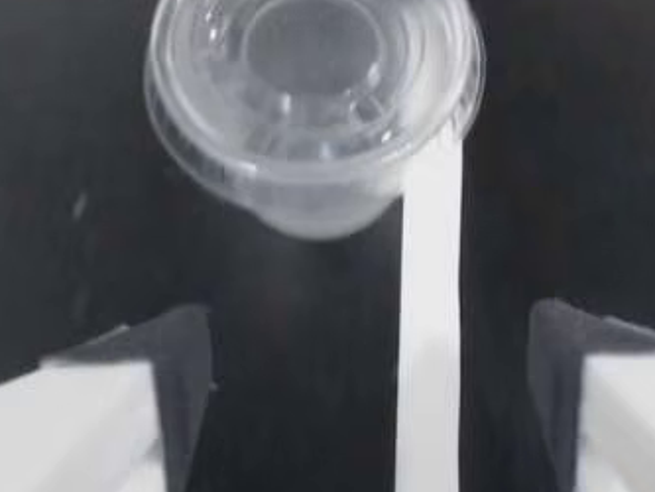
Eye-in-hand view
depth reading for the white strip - 0.172 metres
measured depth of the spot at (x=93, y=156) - 0.196 metres
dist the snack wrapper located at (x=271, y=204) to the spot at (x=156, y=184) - No snack wrapper visible
